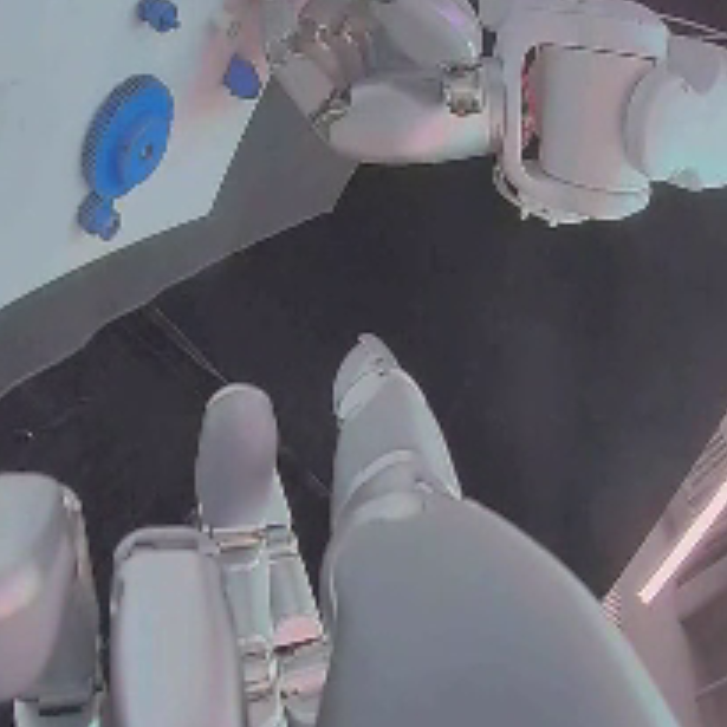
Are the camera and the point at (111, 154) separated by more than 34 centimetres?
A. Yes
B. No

B. No

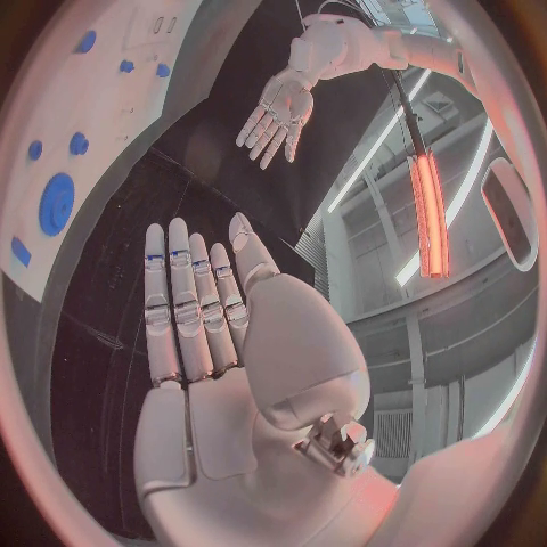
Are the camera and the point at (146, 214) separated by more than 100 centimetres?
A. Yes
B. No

B. No

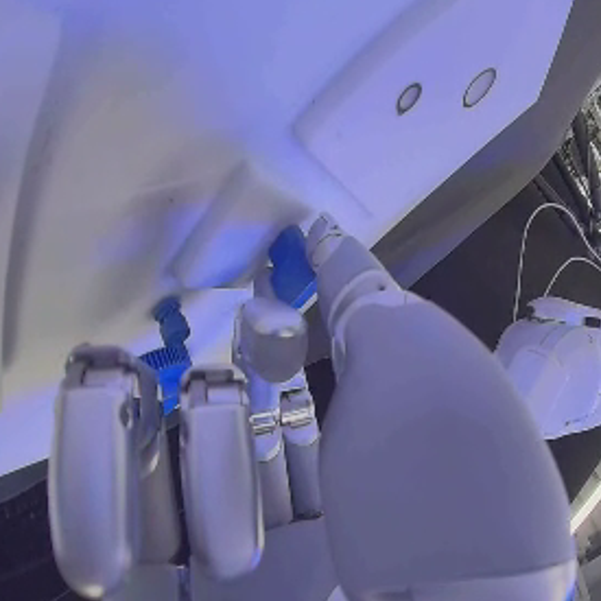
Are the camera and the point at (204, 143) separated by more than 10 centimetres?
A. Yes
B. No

B. No

